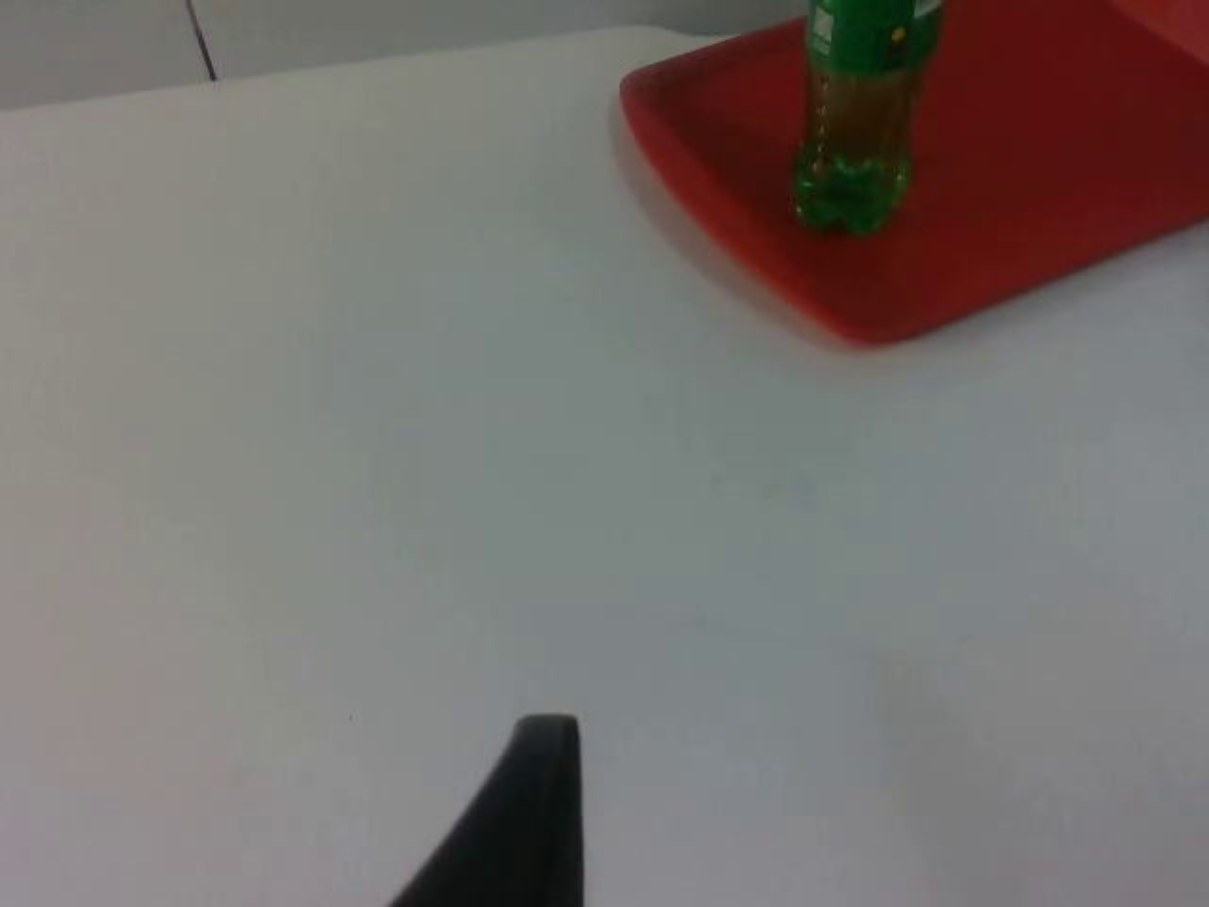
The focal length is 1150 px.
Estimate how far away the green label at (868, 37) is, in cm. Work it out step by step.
Physical span ≈ 5.8 cm
Edge pixels: (809, 37), (937, 37)
Span in pixels = 937 - 809 = 128 px
Distance from the camera = focal length · physical span / span in pixels = 1150 · 5.8 / 128 = 52.1 cm
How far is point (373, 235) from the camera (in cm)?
62.7
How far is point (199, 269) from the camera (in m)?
0.612
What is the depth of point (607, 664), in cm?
45.4
